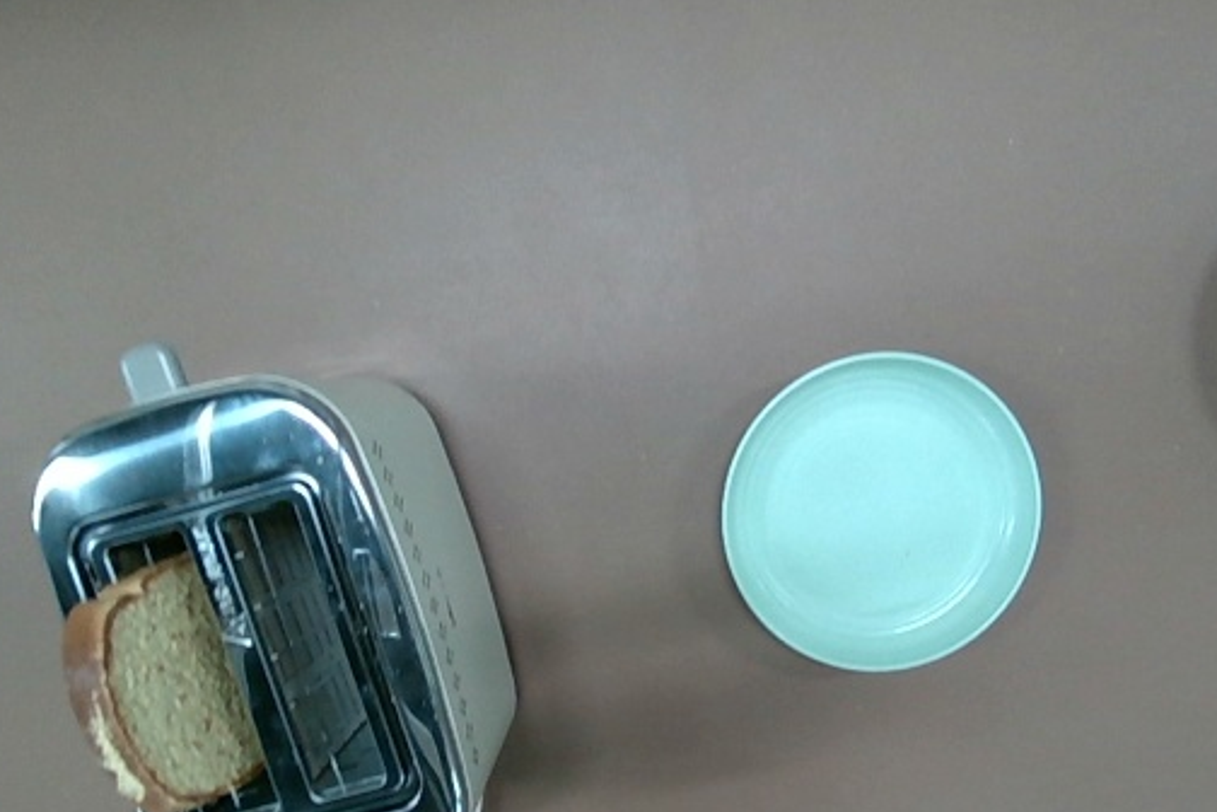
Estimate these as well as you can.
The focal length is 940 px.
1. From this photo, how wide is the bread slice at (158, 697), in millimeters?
73 millimeters
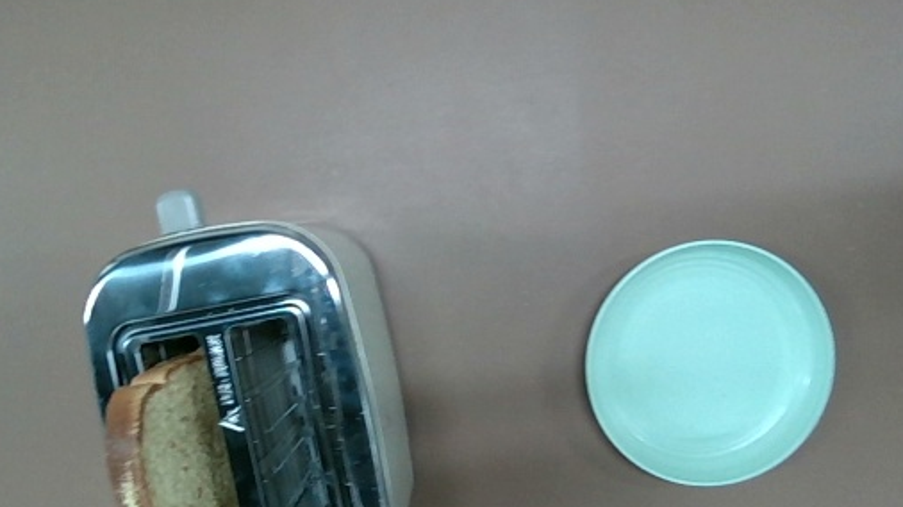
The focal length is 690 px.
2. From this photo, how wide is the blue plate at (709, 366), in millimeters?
199 millimeters
